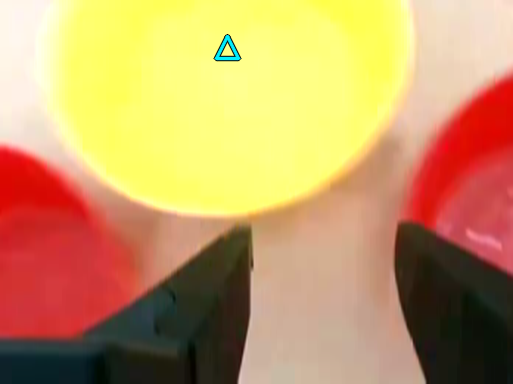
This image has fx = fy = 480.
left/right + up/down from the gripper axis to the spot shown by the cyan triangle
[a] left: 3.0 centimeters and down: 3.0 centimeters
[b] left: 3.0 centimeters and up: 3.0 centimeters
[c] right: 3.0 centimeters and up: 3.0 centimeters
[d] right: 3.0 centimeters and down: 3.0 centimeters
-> [b]
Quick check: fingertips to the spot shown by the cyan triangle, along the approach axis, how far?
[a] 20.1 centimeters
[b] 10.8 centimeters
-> [b]
